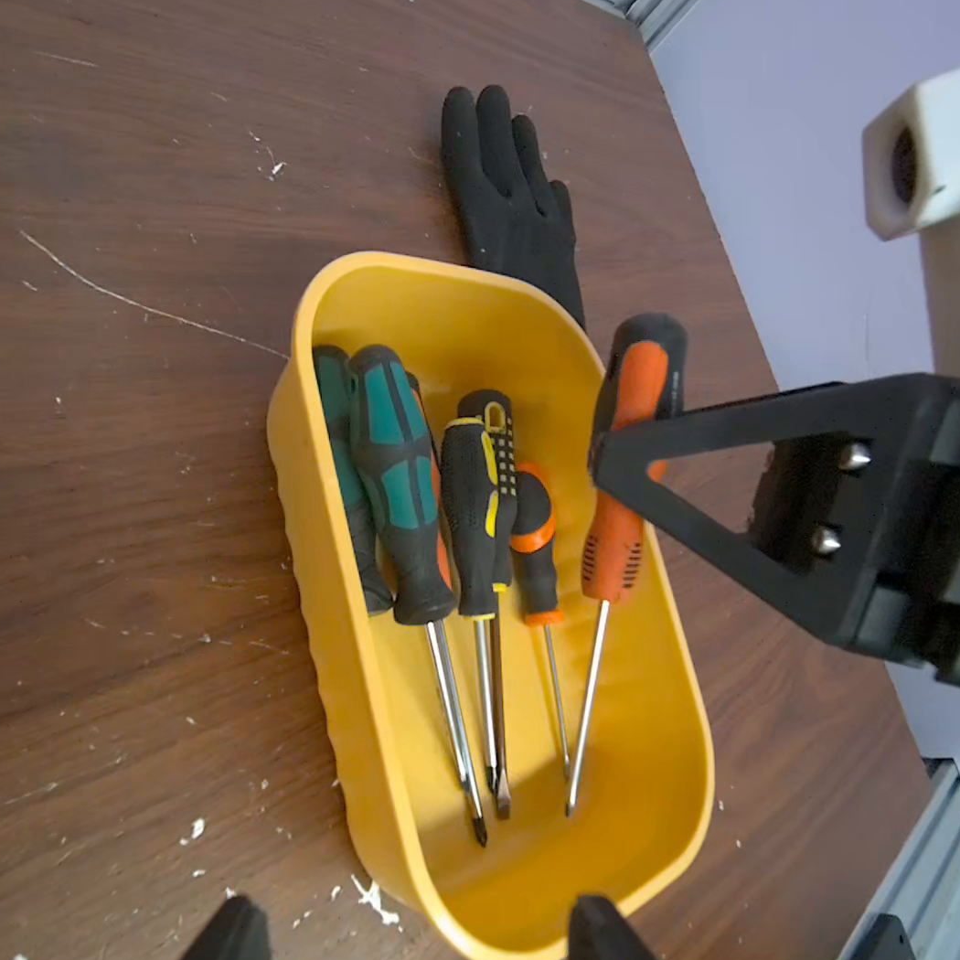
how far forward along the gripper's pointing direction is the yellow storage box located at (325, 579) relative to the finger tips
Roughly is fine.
Along where the gripper points, the separation between its tips and the yellow storage box located at (325, 579) is 0.12m.
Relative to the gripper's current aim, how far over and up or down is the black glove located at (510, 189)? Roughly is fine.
To point right at the black glove located at (510, 189), I need to shift 0.06m right and 0.10m up.
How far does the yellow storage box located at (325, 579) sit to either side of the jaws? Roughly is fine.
For the fingers to line up with the yellow storage box located at (325, 579), the hand should shift 0.03m left.
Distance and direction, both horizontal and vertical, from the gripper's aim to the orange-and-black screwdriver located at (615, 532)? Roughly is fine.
To line the gripper up with the orange-and-black screwdriver located at (615, 532), it should move 0.07m right and 0.00m up.
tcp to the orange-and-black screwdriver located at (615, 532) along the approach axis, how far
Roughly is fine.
Measured along the approach axis, the fingertips are short of the orange-and-black screwdriver located at (615, 532) by 0.12m.
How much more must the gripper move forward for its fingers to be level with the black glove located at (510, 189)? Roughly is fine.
The black glove located at (510, 189) lies ahead of the gripper tips, along the gripper axis, by 0.37m.
